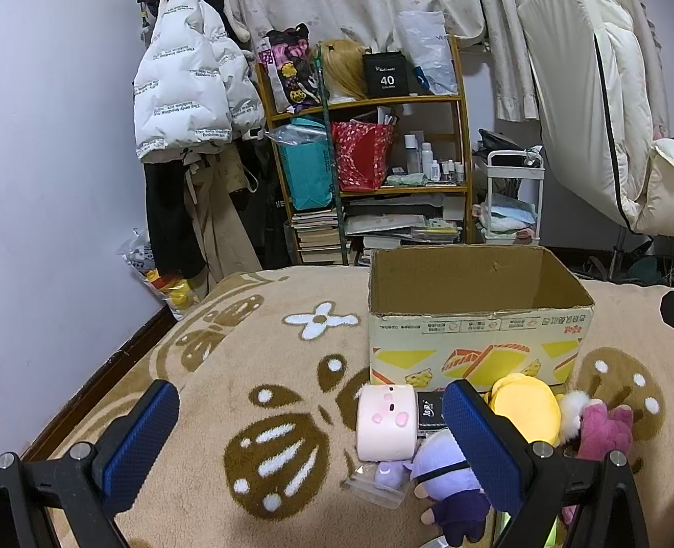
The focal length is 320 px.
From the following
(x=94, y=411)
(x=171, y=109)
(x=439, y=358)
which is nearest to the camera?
(x=439, y=358)

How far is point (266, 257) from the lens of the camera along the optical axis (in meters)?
1.299

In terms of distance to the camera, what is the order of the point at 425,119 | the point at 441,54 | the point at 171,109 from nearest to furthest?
the point at 171,109 < the point at 441,54 < the point at 425,119

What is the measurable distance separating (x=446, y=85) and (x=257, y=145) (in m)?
0.778

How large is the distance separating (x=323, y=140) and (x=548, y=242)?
112.7 centimetres

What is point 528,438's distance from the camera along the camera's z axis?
21.3 cm

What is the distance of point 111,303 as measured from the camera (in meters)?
0.982

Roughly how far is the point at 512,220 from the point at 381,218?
488 millimetres

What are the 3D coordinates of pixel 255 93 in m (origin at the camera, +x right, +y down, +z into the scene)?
(-0.264, -0.621, 0.926)

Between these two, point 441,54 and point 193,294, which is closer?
point 441,54

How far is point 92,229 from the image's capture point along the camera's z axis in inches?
35.41

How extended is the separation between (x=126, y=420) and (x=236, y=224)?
1.137 meters

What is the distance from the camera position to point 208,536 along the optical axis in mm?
190

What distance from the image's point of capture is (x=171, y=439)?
0.288 metres

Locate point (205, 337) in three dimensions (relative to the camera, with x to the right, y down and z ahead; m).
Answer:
(-0.215, 0.103, 0.478)

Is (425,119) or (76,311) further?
(425,119)

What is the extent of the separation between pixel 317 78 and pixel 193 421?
3.522 feet

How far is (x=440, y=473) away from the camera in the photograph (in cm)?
20.3

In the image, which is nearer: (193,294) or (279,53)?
(279,53)

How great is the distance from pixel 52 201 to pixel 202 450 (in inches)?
41.42

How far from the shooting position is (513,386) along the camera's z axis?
263 millimetres

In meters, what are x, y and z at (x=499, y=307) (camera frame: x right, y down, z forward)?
(0.232, 0.045, 0.405)

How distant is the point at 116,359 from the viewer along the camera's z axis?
38.81 inches
